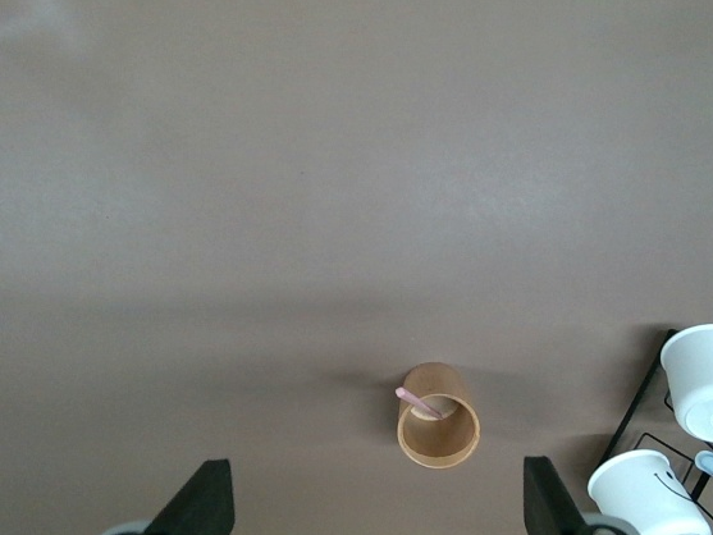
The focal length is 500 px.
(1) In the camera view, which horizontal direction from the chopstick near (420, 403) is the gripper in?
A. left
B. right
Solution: A. left
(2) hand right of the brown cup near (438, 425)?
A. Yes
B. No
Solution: B. No
